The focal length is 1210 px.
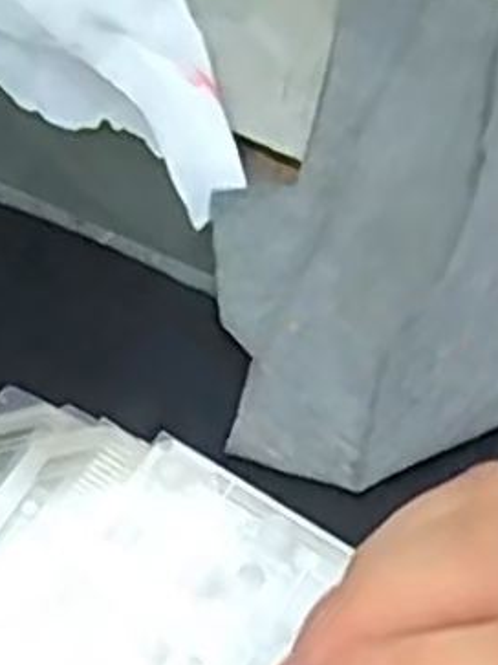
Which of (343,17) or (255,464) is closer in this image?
(255,464)

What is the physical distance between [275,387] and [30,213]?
90 millimetres

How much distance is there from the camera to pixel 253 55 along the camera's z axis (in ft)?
1.244

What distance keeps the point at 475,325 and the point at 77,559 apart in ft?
0.381

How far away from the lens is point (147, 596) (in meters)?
0.267

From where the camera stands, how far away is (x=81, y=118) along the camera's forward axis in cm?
36.0

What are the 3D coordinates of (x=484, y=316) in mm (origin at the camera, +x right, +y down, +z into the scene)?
(59, -4, 310)

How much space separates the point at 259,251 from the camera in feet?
1.101

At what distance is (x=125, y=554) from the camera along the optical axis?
271mm

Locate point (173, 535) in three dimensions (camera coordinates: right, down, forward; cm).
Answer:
(-1.7, 4.6, 27.2)

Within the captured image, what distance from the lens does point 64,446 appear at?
0.285 m

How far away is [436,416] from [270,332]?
5.0 cm

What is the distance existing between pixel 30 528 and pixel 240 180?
0.122 meters

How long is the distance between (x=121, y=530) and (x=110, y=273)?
0.292ft

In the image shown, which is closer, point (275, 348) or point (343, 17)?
point (275, 348)

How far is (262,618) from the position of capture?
0.263 meters

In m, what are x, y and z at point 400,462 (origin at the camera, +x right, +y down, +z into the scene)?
(0.038, 0.033, 0.302)

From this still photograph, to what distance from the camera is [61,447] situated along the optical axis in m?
0.284

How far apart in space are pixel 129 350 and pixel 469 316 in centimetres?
9.0

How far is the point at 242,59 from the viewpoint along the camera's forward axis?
0.379 m
